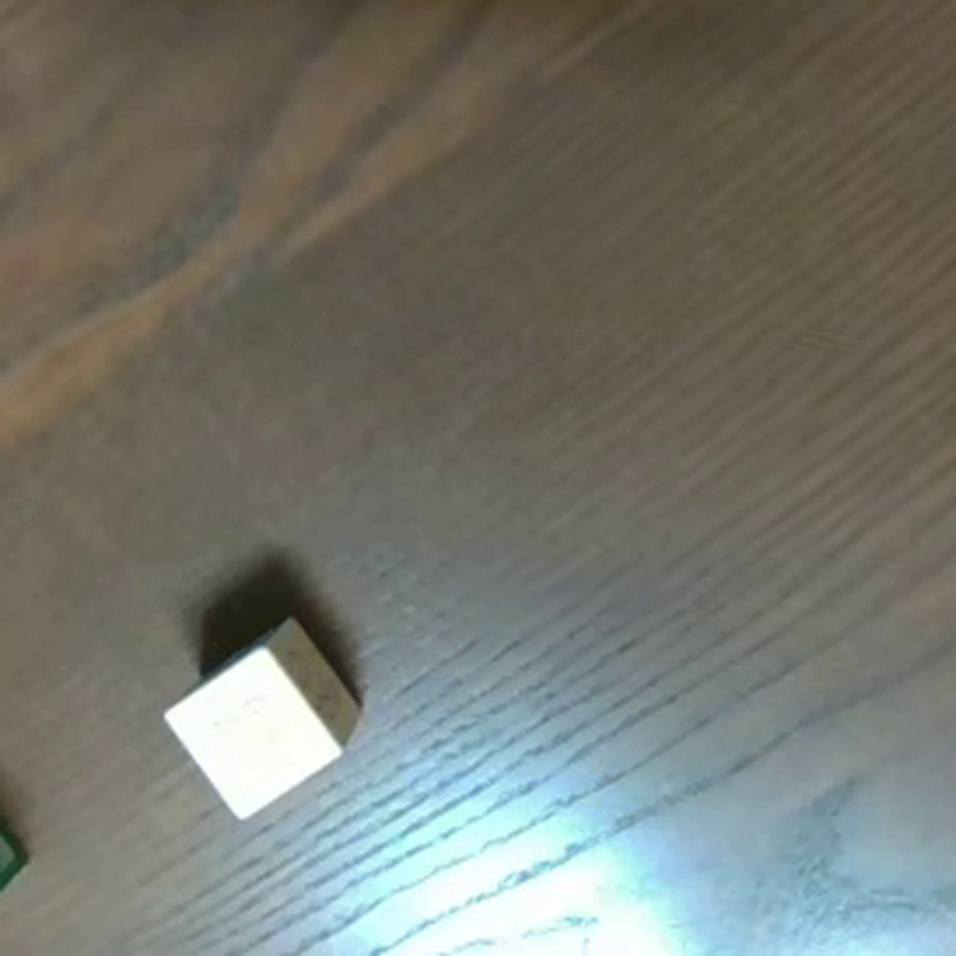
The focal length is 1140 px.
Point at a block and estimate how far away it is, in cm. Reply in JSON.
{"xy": [264, 719], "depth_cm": 25.4}
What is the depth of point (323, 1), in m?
0.266
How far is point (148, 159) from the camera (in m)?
0.273
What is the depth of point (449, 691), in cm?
28.2
